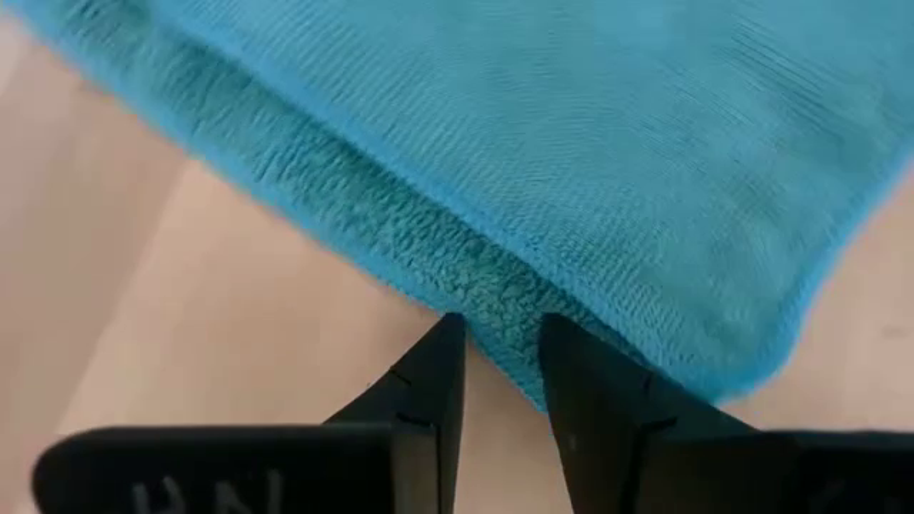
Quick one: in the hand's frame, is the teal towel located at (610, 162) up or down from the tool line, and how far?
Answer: 0.040 m up.
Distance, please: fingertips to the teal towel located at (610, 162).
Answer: About 0.050 m.
